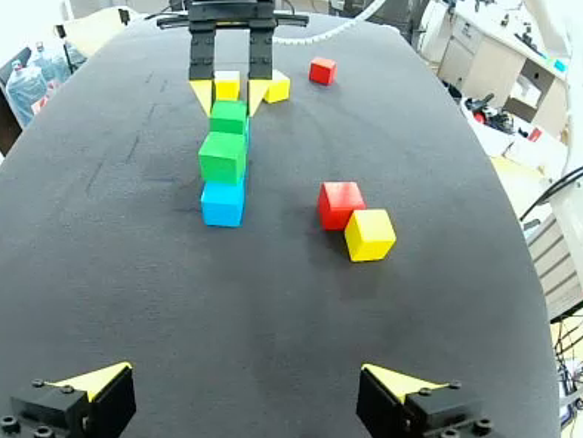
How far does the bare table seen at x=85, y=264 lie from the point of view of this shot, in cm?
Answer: The bare table seen at x=85, y=264 sits about 21.9 centimeters away.
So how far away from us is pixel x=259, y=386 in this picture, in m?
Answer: The depth is 0.184 meters.
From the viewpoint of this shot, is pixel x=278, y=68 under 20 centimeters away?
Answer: nope
